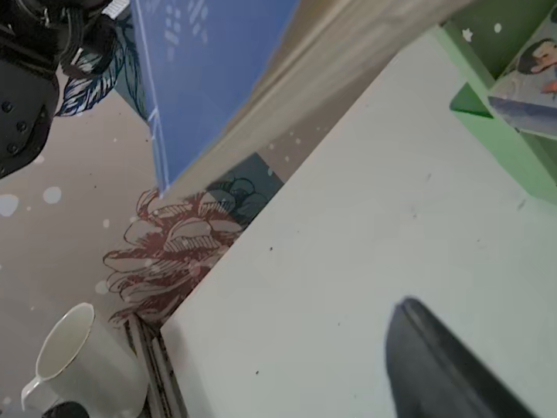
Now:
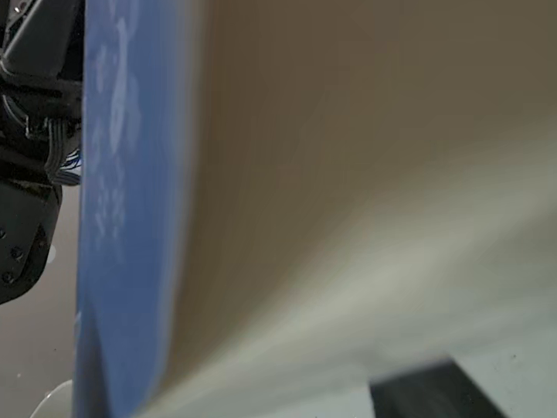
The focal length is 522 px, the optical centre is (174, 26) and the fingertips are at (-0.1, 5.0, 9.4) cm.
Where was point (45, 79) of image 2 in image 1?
out of view
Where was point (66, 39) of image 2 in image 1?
out of view
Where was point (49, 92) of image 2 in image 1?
out of view
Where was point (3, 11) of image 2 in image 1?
out of view
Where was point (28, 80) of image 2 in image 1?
out of view
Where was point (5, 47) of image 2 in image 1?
out of view
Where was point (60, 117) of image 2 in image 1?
[75, 6]
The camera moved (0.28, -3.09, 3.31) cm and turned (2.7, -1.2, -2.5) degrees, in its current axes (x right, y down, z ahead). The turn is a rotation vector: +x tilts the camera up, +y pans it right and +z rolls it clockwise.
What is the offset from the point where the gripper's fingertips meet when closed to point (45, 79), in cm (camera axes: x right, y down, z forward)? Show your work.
Match in image 1: out of view, so can't triangulate
Estimated depth ≈ 19.3 cm
Right of the camera = (x − centre x) × depth / focal length = (45 − 174) × 19.3 / 522 = -4.8 cm
Down from the camera = (y − centre y) × depth / focal length = (79 − 26) × 19.3 / 522 = 2.0 cm
Offset = (right, down, depth) − fingertips = (-4.8, 2.0, 19.3) − (-0.1, 5.0, 9.4) = (-4.7, -3.0, 9.9) cm
Is that point where the fingertips would close? no
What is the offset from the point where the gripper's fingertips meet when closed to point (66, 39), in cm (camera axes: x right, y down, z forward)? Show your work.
Match in image 1: out of view, so can't triangulate
Estimated depth ≈ 19.0 cm
Right of the camera = (x − centre x) × depth / focal length = (66 − 174) × 19.0 / 522 = -3.9 cm
Down from the camera = (y − centre y) × depth / focal length = (39 − 26) × 19.0 / 522 = 0.5 cm
Offset = (right, down, depth) − fingertips = (-3.9, 0.5, 19.0) − (-0.1, 5.0, 9.4) = (-3.8, -4.5, 9.6) cm
Is that point where the fingertips would close? no
